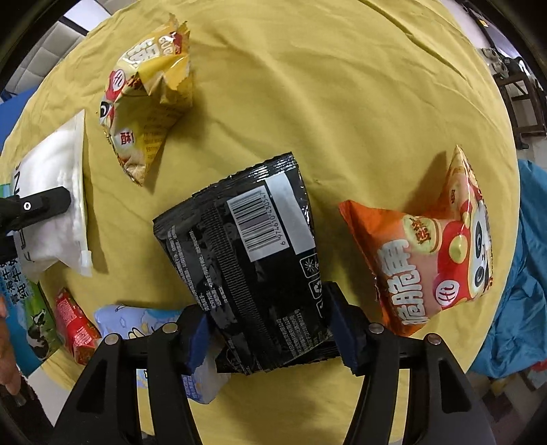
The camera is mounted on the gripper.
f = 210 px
Is the spot at pixel (236, 269) at less than 5 cm from the camera? Nope.
Measure the straight-line distance from the spot at pixel (316, 99) to the spot at pixel (388, 176). Use a full sentence. The distance separating the spot at pixel (316, 99) and the spot at pixel (388, 176) is roughly 6.4 cm.
What's the camera depth reading for the spot at pixel (381, 295)? Use a full sentence. By my estimate, the spot at pixel (381, 295) is 10.2 cm from the camera.
Is the spot at pixel (179, 64) more in the foreground than the spot at pixel (357, 88)? Yep.
From the camera, how far is the spot at pixel (348, 256)? Use a full sentence. By my estimate, the spot at pixel (348, 256) is 12.5 cm from the camera.
Estimate the camera's range to the spot at pixel (316, 99). Use a full sentence. The distance between the lens and the spot at pixel (316, 99) is 10.9 cm.
depth of the spot at pixel (388, 176)
Tell me briefly. The depth of the spot at pixel (388, 176) is 11.4 cm.
